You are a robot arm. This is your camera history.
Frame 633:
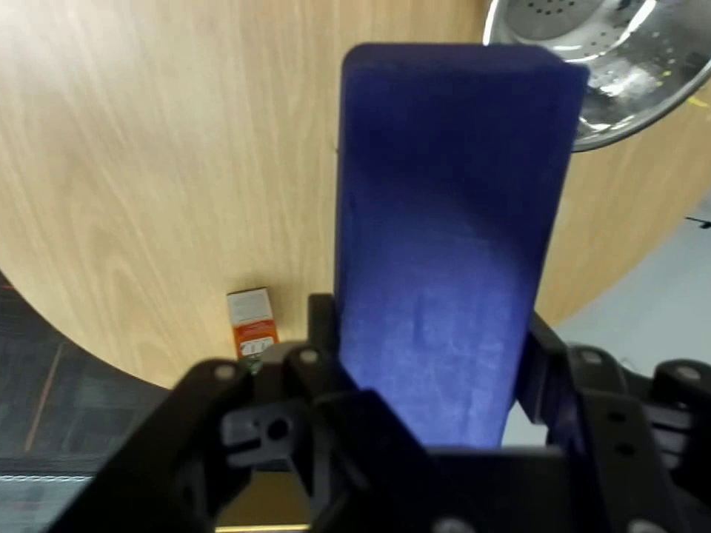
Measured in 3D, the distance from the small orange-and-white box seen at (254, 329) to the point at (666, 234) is 26.4 inches.
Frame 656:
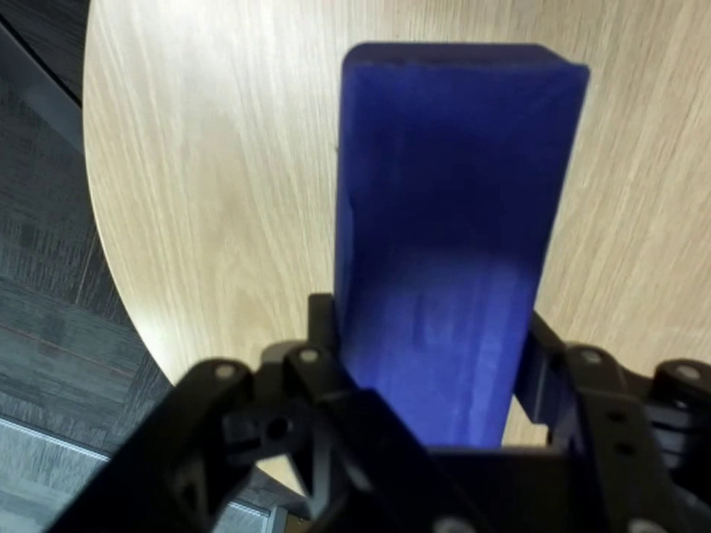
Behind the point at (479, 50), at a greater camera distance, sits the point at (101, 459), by 74.3 inches.
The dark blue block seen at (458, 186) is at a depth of 4.9 inches.
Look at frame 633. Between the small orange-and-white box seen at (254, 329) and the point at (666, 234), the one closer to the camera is the small orange-and-white box seen at (254, 329).
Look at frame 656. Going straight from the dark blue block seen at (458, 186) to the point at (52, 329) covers 68.4 inches.
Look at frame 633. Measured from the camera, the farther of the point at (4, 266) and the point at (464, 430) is the point at (4, 266).
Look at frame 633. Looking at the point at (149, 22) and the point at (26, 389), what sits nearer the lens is the point at (149, 22).
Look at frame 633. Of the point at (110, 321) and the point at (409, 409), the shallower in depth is the point at (409, 409).
